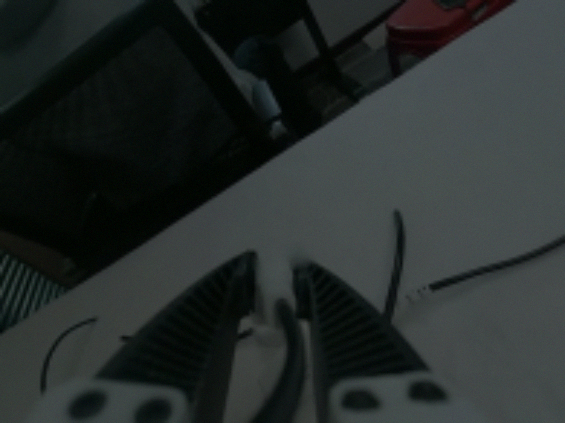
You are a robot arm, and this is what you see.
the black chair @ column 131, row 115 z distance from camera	543mm.
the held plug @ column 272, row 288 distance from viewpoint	125mm.
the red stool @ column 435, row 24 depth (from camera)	783mm.
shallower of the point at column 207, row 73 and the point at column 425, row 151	The point at column 425, row 151.
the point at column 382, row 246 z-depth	295mm.
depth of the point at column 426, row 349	238mm.
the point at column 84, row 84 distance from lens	488mm.
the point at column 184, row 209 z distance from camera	683mm.
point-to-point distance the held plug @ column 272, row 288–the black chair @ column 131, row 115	487mm.
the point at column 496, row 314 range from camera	231mm.
